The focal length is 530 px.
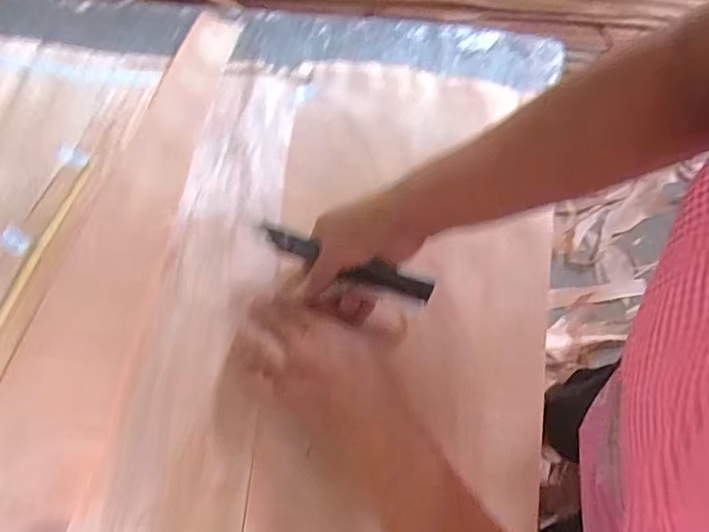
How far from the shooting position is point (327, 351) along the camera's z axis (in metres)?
0.40

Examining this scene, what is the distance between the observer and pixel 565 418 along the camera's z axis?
1.07 meters

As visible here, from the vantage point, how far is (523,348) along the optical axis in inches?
17.96

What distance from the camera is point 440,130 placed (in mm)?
524

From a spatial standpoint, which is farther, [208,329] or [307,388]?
[208,329]

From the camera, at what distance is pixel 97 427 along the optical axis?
0.42 metres

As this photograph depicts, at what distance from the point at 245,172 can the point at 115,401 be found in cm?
23.7

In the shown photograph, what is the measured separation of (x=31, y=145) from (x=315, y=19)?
0.33 meters

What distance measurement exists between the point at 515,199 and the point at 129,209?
34.0 centimetres

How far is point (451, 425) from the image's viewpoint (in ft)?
1.45

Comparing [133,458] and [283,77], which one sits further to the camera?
[283,77]

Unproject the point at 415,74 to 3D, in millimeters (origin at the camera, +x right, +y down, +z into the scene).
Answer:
(62, -195, 541)

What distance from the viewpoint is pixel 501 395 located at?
1.458 ft

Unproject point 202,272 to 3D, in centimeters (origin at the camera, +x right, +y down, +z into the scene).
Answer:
(-13.5, 0.6, 47.1)

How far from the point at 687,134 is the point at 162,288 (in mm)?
413

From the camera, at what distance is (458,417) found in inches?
17.42

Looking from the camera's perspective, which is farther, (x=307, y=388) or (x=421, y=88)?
(x=421, y=88)

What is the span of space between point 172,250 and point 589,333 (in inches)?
43.05

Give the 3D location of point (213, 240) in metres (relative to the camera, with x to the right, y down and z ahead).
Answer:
(-0.126, -0.023, 0.476)

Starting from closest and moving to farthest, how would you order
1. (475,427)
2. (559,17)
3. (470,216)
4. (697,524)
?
(697,524) < (470,216) < (475,427) < (559,17)

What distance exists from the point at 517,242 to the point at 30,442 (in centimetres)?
43.9

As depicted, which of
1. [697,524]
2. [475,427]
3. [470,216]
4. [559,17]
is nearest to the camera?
[697,524]

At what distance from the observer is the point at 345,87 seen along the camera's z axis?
1.783ft
